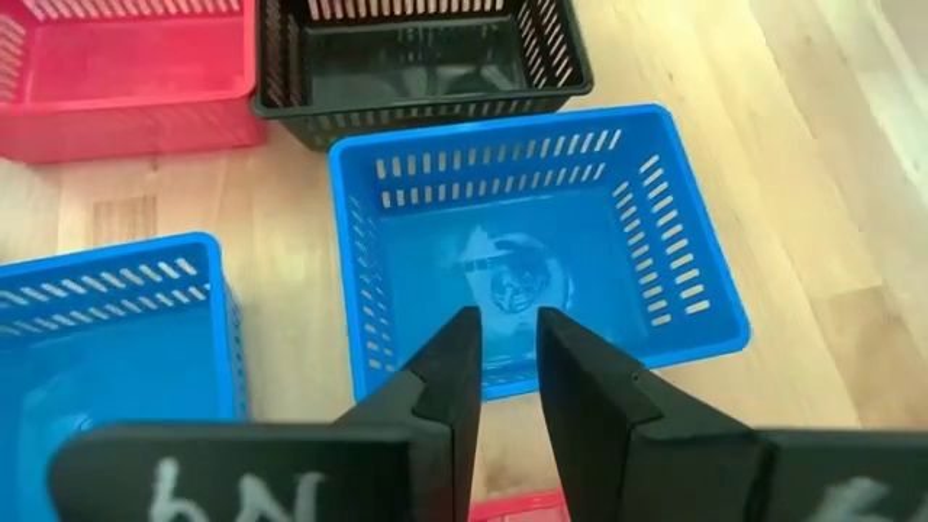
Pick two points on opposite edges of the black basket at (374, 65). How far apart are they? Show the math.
Real size: about 15.1 cm
Opposite edges: (258, 75), (590, 75)
Size in the image = 590 - 258 = 332 px
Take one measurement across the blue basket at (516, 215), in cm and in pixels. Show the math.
Real size: about 15.1 cm
Opposite edges: (343, 276), (714, 234)
Size in the image = sqrt((714 - 343)^2 + (276 - 234)^2) = 373 px
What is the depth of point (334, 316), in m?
0.227
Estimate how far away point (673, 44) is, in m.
0.303
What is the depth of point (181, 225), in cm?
23.6
